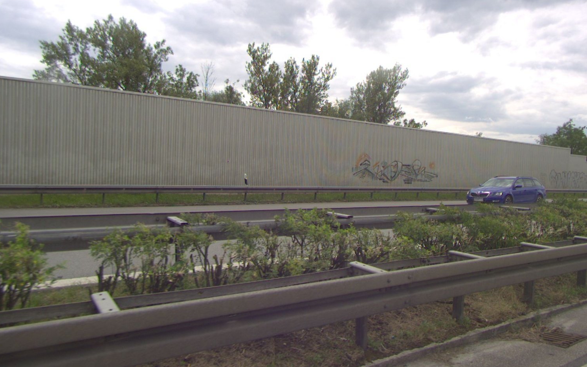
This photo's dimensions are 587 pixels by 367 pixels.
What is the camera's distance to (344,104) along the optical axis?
2175 inches

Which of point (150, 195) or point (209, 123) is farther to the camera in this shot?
point (209, 123)

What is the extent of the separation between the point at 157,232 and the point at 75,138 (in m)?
14.0

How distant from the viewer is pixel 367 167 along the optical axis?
24.0 metres

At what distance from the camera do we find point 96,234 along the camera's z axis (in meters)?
3.02

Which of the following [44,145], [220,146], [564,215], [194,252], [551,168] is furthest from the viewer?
[551,168]

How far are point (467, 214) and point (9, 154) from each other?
51.0ft

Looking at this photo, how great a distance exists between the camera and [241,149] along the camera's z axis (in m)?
19.2

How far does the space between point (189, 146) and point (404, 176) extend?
14.8 metres

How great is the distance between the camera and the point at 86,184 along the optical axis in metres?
13.7

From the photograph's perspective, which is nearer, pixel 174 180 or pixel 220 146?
pixel 174 180

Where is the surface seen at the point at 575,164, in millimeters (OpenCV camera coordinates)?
(29043, -1954, 40730)

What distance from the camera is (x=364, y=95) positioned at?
5658cm

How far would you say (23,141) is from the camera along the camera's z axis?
14.2 m

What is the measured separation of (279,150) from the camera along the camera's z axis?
20426 mm

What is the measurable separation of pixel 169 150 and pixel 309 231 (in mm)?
14576

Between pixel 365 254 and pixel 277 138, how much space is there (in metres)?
16.5

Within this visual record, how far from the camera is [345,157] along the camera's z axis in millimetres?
23007

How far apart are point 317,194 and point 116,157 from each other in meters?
9.92

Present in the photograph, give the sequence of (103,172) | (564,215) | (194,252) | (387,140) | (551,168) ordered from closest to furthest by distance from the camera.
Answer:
(194,252), (564,215), (103,172), (387,140), (551,168)

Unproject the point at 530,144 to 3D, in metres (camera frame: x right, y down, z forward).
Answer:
(21.26, -3.41, 35.35)

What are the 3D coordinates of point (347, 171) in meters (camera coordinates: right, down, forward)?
(3.19, -0.71, 23.20)

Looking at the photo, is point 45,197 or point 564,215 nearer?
point 564,215
